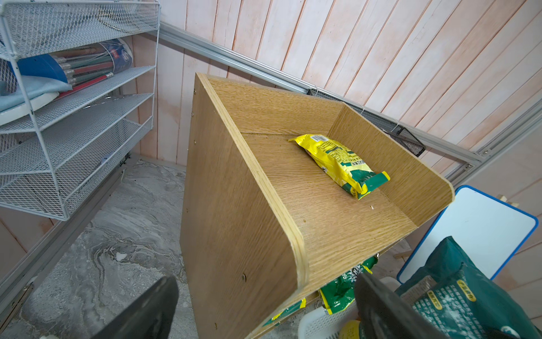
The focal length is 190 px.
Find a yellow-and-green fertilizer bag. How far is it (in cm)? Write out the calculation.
Location: (349, 171)
Edges: (299, 136), (376, 188)
Size in the image = sqrt((376 - 299)^2 + (188 - 136)^2) = 93 px
Physical size: about 14.7 cm
Distance = focal length * physical size / size in the image = 190 * 14.7 / 93 = 30.0 cm
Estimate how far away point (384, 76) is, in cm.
53.2
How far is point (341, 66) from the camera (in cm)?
51.6
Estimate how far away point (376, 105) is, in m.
0.582
